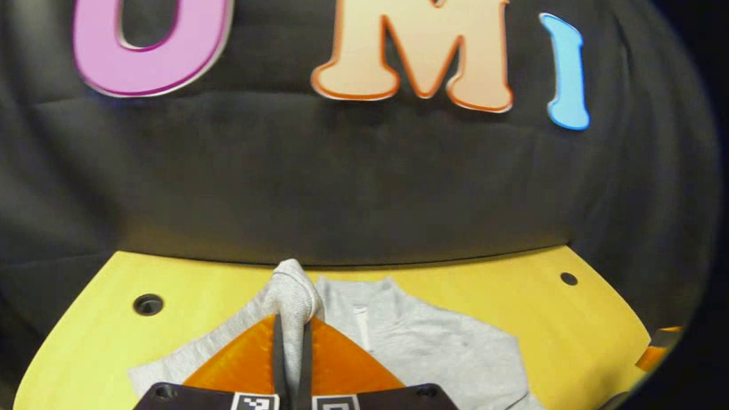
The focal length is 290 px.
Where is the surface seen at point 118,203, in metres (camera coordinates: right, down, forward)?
(-0.376, 0.002, 0.322)

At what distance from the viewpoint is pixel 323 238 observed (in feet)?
1.513

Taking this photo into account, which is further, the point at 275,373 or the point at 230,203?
the point at 230,203

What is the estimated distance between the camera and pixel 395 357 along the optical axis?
0.307 m

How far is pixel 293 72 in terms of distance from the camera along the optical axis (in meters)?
0.303

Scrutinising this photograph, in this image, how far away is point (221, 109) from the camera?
0.978ft

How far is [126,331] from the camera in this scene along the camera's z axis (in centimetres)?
24.9

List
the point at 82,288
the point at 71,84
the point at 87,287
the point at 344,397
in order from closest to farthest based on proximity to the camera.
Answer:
the point at 344,397 → the point at 71,84 → the point at 87,287 → the point at 82,288

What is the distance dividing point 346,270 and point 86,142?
0.497m

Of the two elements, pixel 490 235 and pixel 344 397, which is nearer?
pixel 344 397

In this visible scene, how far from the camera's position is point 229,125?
314mm

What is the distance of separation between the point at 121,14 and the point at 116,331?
0.497 metres

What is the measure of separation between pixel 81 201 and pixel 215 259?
0.269 m

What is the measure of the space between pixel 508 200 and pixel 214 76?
509 mm

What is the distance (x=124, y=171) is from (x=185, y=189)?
0.340 feet

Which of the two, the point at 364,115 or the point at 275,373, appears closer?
the point at 275,373

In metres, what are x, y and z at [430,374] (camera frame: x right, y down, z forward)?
(0.093, 0.225, 0.279)

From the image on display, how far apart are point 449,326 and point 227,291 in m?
0.334

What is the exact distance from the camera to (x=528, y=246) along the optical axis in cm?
55.4

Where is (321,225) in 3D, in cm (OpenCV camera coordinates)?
(-6.8, 3.8, 44.7)

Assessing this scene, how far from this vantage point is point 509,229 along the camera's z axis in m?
0.503

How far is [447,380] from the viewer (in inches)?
10.59

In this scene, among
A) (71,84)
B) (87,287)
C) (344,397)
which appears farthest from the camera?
(87,287)
